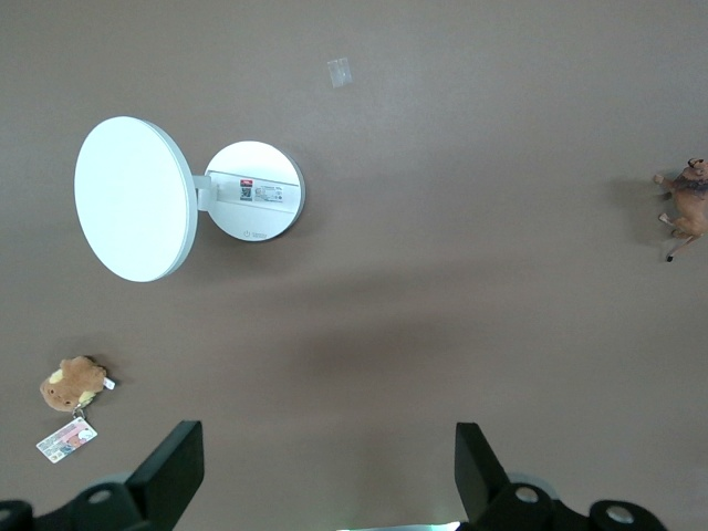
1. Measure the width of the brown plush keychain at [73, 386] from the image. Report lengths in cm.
8.0 cm
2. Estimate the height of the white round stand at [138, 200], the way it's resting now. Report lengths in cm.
25.9 cm
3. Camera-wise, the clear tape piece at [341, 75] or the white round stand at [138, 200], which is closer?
The white round stand
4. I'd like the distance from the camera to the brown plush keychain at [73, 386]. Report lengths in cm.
57.1 cm
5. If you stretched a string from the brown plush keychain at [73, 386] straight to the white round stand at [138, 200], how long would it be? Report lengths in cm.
40.8 cm
